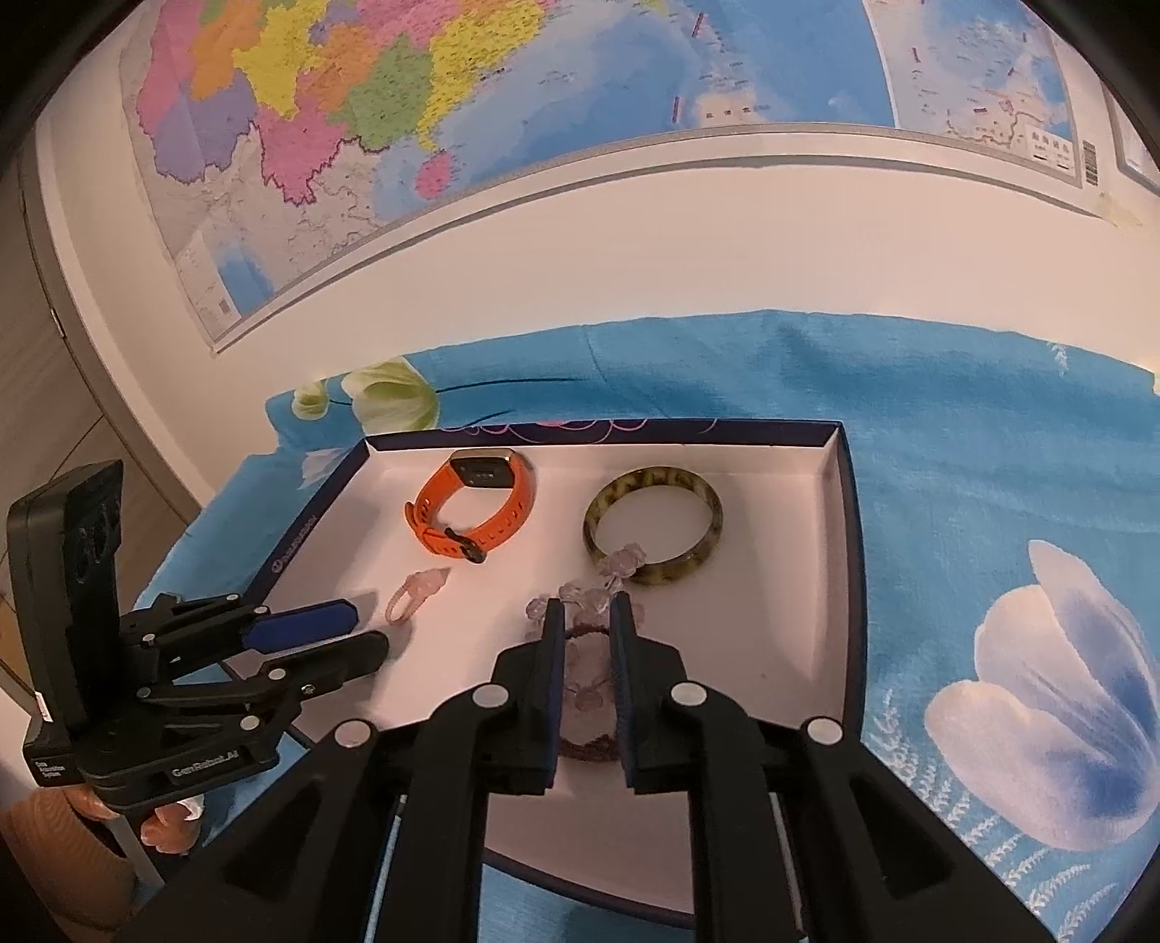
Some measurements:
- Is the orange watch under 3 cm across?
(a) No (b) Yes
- (a) No
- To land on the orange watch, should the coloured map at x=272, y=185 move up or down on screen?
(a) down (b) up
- (a) down
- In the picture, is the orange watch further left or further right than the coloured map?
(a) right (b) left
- (a) right
